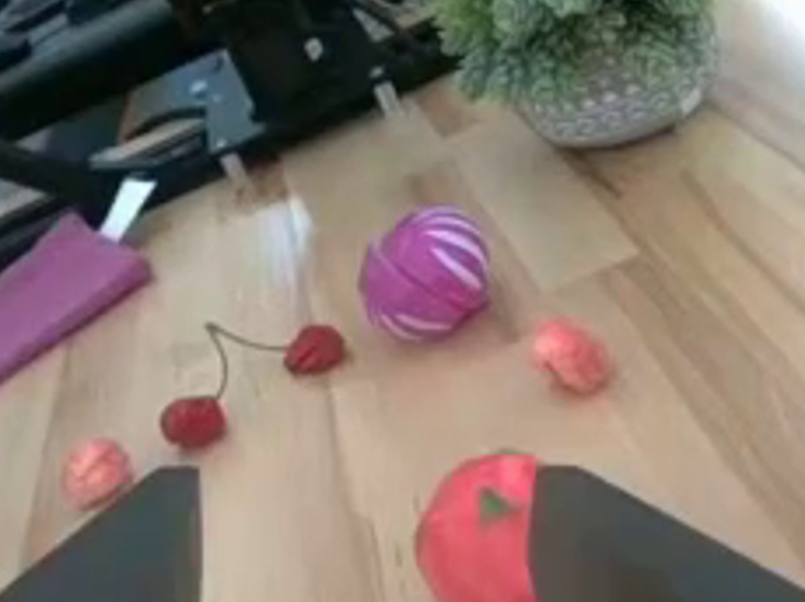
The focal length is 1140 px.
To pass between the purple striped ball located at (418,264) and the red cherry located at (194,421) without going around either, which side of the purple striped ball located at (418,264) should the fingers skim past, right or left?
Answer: left
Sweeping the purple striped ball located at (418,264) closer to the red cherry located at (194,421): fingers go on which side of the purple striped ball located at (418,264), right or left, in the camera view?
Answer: right
